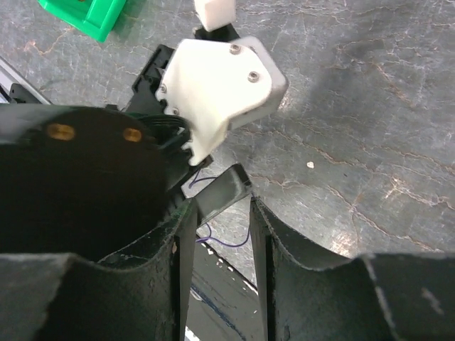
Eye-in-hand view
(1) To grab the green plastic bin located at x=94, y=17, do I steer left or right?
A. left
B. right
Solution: A
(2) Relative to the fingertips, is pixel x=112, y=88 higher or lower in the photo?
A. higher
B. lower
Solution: A
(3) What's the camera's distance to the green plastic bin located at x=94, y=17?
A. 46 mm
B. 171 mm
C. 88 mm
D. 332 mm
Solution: D
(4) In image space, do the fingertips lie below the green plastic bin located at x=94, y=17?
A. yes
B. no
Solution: A
